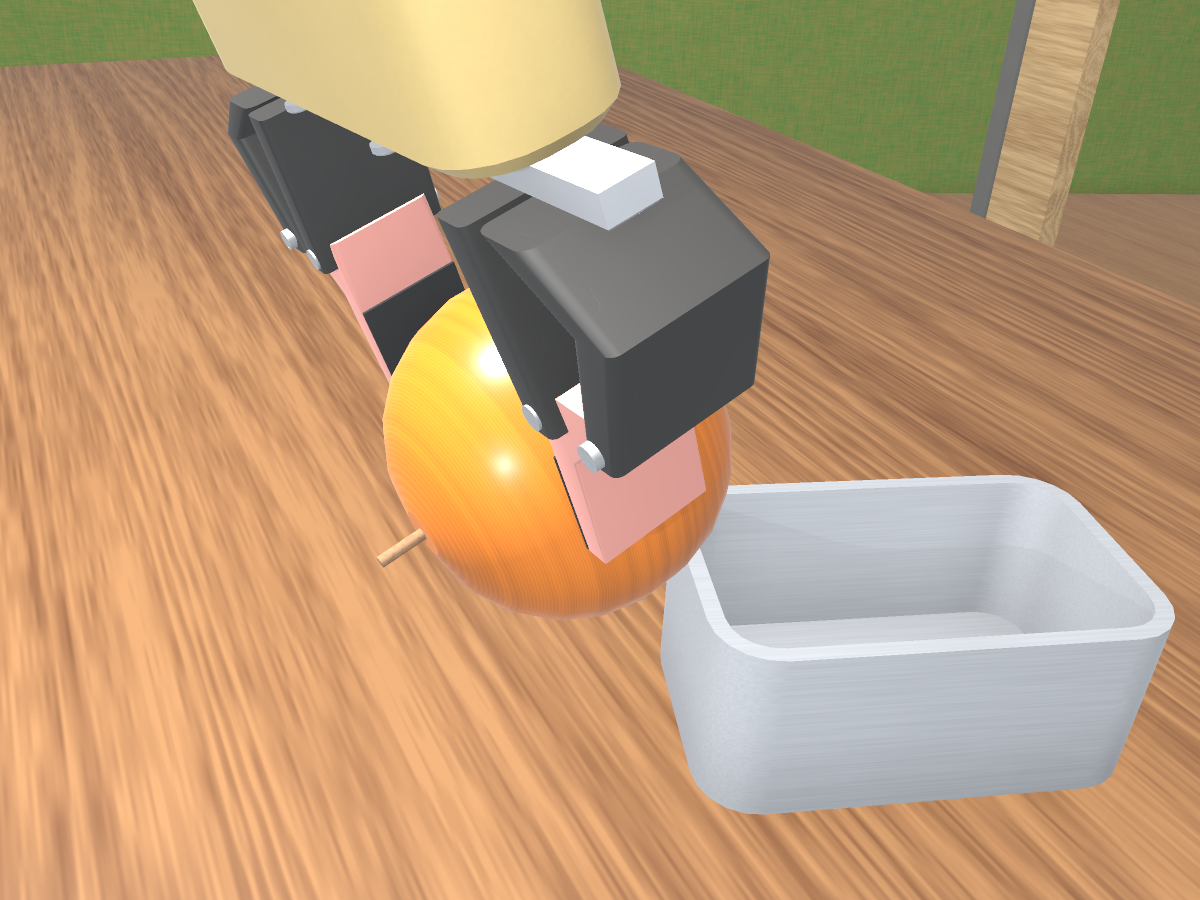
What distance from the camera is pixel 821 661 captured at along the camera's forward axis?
306 millimetres

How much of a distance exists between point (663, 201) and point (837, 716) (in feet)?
0.72

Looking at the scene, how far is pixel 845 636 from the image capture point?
16.07 inches

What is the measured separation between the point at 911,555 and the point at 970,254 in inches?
17.93

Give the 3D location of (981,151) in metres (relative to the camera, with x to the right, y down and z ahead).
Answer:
(1.146, -0.897, 3.213)

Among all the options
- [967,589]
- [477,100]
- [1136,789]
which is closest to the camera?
[477,100]

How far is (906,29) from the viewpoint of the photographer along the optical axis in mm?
3006

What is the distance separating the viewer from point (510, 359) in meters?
0.16

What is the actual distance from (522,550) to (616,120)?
0.97 metres

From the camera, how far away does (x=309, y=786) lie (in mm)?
340

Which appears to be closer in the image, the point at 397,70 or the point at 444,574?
the point at 397,70

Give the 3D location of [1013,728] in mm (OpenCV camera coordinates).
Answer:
(128, 86, 332)

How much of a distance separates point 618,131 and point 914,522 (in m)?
0.28

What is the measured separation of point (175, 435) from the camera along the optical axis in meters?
0.52

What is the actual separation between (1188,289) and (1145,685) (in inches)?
105.73

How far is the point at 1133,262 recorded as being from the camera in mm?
2798

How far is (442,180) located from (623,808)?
0.67 m

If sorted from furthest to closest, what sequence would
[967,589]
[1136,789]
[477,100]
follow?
[967,589] > [1136,789] > [477,100]

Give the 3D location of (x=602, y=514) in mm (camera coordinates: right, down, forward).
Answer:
(0, 11, 178)

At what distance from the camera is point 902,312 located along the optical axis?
2.268 ft

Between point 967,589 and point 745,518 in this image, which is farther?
point 967,589

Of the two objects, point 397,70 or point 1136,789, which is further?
point 1136,789

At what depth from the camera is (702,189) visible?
14.0 cm
